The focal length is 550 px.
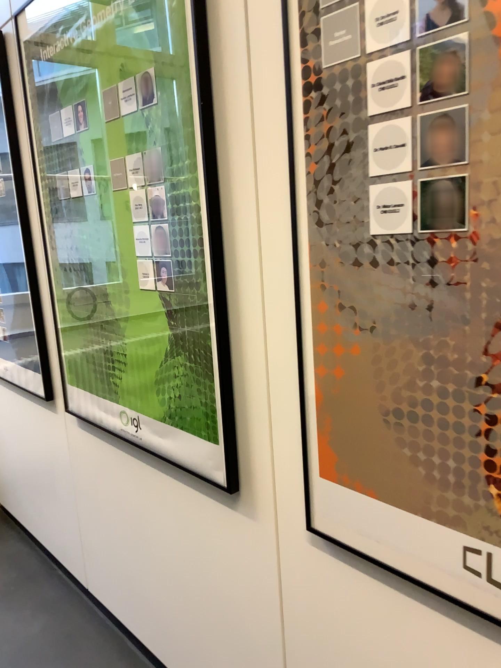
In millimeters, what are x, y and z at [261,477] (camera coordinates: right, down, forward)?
(26, 335, 1232)

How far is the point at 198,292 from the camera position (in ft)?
4.12

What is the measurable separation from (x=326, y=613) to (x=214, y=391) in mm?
514

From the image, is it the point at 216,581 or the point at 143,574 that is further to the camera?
the point at 143,574

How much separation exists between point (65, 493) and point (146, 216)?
4.45 feet

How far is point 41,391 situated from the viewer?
85.4 inches

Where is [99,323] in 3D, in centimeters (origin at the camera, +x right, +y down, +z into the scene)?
(-45, -1, 165)

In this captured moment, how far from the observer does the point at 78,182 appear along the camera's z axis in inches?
63.7

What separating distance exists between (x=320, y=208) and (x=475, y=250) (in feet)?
0.94

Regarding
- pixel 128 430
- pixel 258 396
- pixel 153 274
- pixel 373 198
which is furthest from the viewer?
pixel 128 430

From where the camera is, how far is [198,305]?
127 centimetres

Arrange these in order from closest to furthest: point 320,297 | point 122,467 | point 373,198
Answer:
point 373,198 < point 320,297 < point 122,467

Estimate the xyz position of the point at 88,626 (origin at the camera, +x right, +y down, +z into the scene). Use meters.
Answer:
(-0.60, 1.12, 2.07)

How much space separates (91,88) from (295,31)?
73cm

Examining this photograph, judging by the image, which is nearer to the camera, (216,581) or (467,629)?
(467,629)

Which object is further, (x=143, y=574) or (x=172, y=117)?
(x=143, y=574)

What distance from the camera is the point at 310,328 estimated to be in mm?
1022

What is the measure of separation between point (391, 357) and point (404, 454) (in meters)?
0.16

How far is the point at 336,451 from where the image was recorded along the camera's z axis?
1014 mm

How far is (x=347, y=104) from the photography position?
869 mm

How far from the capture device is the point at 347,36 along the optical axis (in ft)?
2.80

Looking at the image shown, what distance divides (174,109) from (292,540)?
96 centimetres

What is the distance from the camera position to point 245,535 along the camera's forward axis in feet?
4.33
